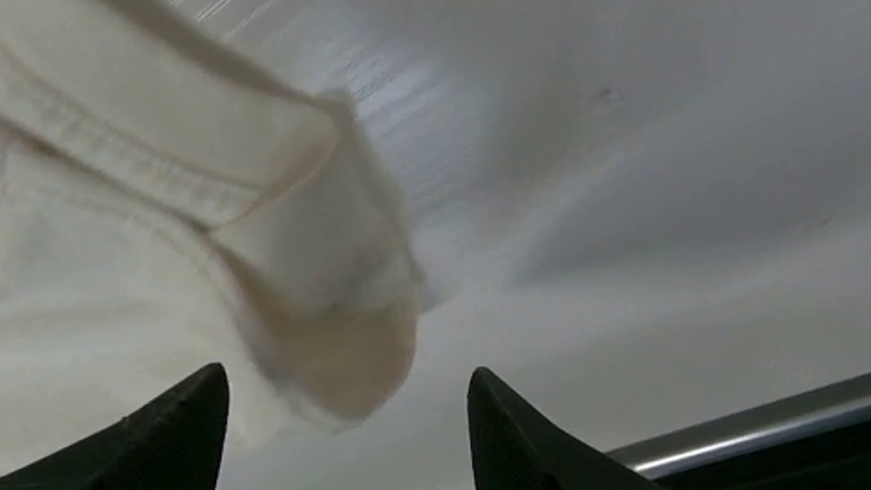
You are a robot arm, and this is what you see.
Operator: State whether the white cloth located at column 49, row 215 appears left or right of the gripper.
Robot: left
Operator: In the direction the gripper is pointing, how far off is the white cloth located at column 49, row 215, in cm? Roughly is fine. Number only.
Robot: 3
